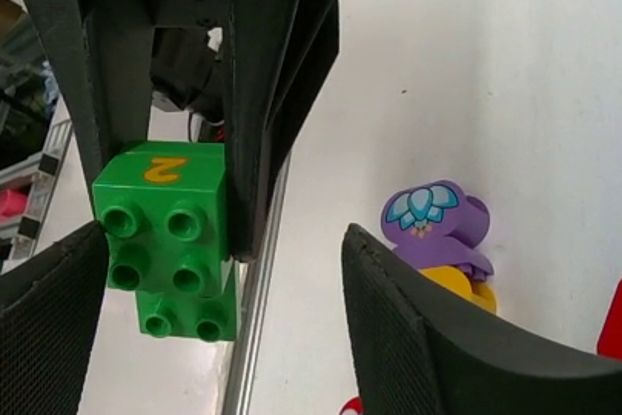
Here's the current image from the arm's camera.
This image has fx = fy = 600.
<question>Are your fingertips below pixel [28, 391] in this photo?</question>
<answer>no</answer>
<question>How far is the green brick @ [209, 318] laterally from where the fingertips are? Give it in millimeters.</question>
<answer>left 5mm</answer>
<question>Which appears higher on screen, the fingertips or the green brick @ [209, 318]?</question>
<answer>the fingertips</answer>
